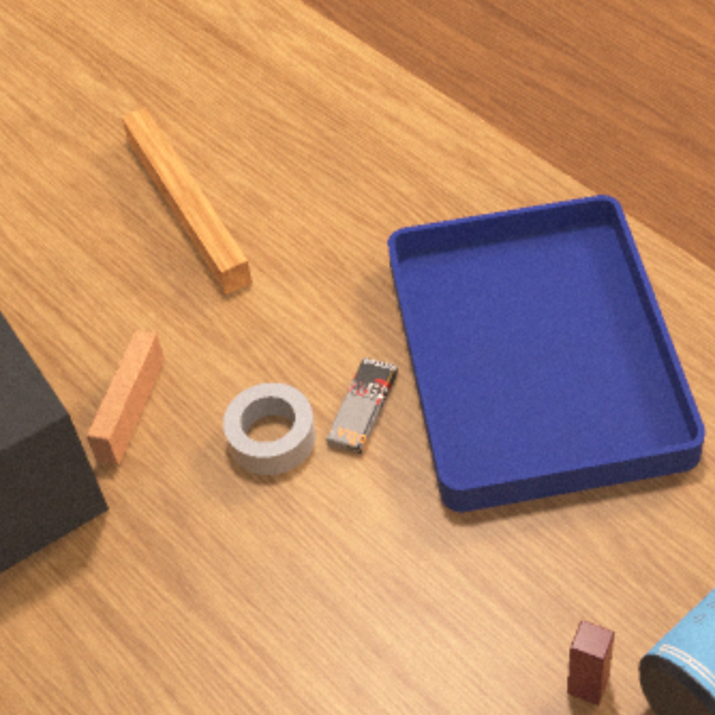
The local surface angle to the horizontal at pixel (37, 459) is 90 degrees.
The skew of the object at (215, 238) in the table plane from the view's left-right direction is 62 degrees.
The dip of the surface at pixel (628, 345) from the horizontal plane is 0 degrees.
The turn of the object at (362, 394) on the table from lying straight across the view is 69 degrees.
